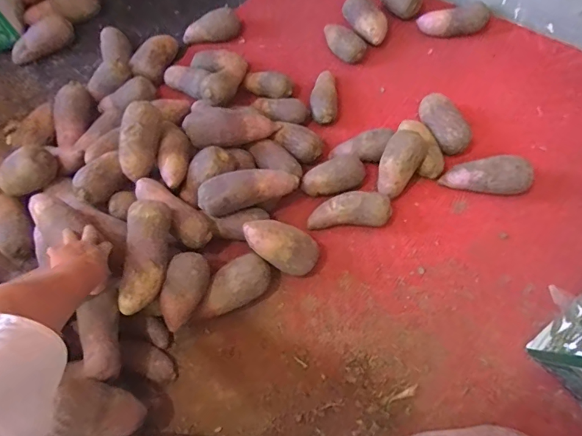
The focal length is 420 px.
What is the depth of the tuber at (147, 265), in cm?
73.6
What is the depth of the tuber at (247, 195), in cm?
83.6
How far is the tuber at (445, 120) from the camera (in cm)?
92.8
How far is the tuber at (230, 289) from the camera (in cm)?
80.2
